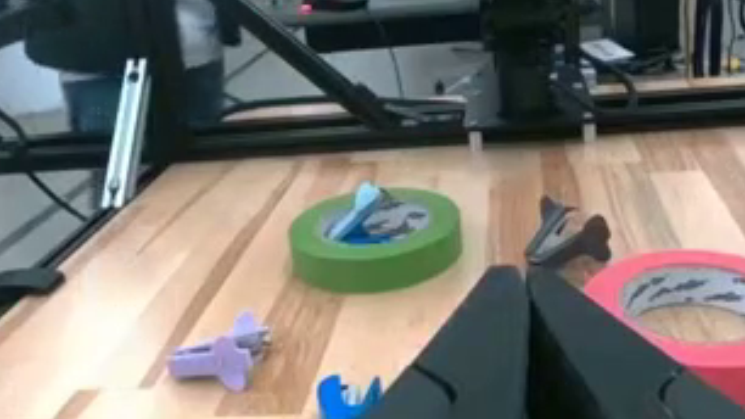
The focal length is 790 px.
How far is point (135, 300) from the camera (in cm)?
52.3
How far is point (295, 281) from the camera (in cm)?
52.9
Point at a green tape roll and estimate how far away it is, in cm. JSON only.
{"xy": [390, 266], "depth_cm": 50.4}
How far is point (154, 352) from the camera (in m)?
0.459
